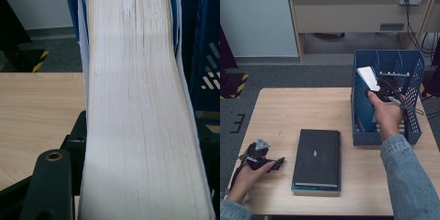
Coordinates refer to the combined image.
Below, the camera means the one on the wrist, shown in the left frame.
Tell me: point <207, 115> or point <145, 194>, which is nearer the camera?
point <145, 194>
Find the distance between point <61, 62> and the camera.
around 149.0 cm
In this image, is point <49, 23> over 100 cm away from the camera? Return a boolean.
true
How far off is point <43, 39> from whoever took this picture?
around 172.8 cm
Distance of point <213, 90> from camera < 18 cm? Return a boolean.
false
